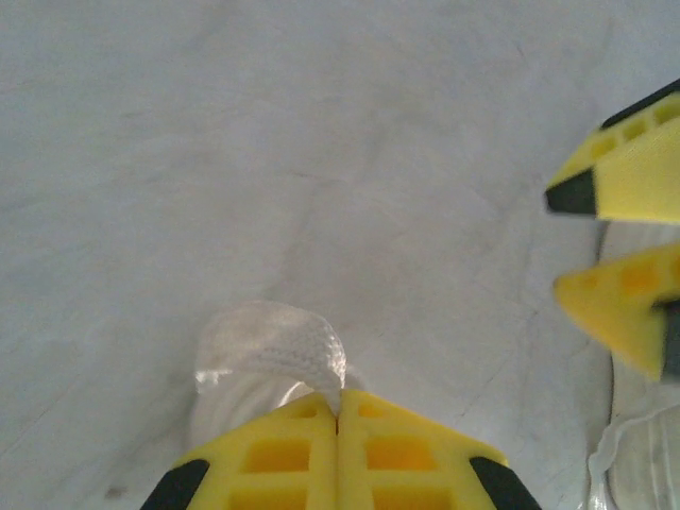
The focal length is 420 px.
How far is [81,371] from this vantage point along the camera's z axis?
218 mm

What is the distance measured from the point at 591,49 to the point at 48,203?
1.462 feet

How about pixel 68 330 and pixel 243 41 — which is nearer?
pixel 68 330

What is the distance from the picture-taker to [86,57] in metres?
0.241

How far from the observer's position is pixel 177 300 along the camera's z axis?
0.779ft

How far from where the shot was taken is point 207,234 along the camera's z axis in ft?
0.813

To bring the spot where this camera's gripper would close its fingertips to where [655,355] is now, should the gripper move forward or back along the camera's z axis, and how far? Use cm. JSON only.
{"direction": "forward", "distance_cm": 3.4}

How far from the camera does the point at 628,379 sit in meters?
0.305

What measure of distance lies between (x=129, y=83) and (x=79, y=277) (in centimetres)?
11.8

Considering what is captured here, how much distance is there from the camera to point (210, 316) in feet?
0.793

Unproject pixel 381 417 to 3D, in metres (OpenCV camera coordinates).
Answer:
(0.009, 0.030, 0.077)

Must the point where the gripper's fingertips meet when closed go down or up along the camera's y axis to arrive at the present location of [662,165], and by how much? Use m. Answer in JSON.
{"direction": "up", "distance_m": 0.070}

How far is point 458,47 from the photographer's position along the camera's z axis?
1.073ft

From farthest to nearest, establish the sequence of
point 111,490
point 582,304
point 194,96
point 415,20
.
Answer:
point 415,20 → point 194,96 → point 111,490 → point 582,304

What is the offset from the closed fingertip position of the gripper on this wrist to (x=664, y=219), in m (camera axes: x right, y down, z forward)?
(0.138, -0.051, 0.081)

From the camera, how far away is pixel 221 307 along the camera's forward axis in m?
0.244

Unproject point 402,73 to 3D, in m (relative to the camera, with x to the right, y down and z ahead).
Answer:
(0.050, -0.135, 0.307)

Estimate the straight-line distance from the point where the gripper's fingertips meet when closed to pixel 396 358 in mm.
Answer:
188

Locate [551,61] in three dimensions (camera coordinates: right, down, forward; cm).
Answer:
(18.8, -16.9, 35.7)

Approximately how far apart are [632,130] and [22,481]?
32.0cm

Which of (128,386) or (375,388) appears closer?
(128,386)

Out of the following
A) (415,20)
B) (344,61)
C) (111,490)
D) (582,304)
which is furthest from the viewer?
(415,20)

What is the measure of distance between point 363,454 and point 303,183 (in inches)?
8.64

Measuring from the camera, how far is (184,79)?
25.7 cm

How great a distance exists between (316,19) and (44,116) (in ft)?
0.603

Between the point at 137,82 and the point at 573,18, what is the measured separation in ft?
1.224

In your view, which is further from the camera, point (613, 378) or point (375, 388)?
point (613, 378)
